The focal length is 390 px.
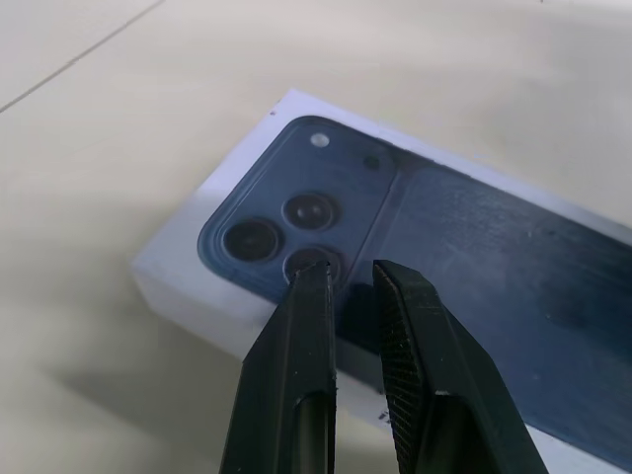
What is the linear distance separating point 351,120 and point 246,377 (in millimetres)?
106

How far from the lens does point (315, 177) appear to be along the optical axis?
0.13m

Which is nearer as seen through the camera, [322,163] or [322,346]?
[322,346]

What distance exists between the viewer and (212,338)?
11.4cm

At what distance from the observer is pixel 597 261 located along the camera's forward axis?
0.12 metres

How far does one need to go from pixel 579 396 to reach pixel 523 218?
56mm

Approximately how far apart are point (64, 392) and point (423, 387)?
0.343ft

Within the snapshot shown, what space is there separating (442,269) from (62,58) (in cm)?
22.1

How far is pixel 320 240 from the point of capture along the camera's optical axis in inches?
4.54

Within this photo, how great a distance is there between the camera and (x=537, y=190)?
13.7 centimetres

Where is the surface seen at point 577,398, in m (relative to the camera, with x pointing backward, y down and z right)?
(-0.097, 0.041, 0.066)

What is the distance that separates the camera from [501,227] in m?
0.13

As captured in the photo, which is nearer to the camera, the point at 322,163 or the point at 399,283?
the point at 399,283

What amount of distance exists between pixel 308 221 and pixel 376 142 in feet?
0.14

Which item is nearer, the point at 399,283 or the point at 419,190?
the point at 399,283

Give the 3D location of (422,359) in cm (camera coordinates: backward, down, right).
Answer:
(-6.3, 2.0, 1.7)

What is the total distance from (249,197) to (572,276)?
103mm

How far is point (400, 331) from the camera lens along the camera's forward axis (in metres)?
0.07

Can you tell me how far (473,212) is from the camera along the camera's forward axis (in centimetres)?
12.8

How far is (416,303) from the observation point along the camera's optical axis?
0.07 meters

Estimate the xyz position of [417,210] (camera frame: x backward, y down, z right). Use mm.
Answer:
(-127, -9, 33)
